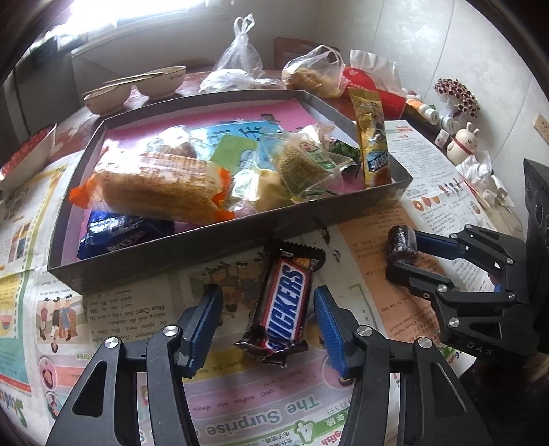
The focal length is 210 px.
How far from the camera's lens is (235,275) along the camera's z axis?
135 mm

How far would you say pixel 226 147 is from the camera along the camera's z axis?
0.508 feet

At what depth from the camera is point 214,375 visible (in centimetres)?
9.7

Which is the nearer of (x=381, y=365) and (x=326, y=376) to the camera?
(x=381, y=365)

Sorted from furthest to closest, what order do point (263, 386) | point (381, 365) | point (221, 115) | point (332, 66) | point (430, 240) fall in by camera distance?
1. point (332, 66)
2. point (221, 115)
3. point (430, 240)
4. point (263, 386)
5. point (381, 365)

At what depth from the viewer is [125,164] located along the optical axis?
100 mm

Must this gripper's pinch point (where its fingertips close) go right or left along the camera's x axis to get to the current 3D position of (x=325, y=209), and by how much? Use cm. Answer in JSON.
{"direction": "right", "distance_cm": 3.7}

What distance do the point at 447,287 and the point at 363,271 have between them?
0.067 metres

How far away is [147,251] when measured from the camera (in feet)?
0.328

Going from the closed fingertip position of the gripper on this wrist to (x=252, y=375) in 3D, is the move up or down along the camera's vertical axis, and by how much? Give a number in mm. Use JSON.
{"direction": "down", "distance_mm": 44}

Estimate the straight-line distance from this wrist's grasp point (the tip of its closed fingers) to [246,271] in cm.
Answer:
2.1

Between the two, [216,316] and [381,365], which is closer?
[381,365]

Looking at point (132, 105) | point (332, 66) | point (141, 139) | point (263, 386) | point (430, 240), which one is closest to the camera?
point (263, 386)

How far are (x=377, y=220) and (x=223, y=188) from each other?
0.142 meters

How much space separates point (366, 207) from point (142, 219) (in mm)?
169

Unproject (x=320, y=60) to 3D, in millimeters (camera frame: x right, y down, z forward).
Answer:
(112, -388, 342)

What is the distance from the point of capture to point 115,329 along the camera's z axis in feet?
0.326

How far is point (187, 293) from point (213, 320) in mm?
36

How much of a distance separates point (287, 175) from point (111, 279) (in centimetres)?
13.0

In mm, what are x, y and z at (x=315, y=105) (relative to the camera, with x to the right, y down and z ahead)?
(66, -191, 266)

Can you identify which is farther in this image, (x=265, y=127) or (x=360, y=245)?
(x=265, y=127)

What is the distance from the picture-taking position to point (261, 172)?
132 millimetres

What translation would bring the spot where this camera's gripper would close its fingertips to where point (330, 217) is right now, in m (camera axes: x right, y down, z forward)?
(0.045, -0.048, 0.023)

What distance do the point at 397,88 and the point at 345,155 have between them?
408mm

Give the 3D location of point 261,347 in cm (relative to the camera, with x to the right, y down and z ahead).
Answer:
(-0.4, 5.7, 9.7)

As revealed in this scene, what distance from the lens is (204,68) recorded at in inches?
34.57

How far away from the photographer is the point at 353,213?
0.166 meters
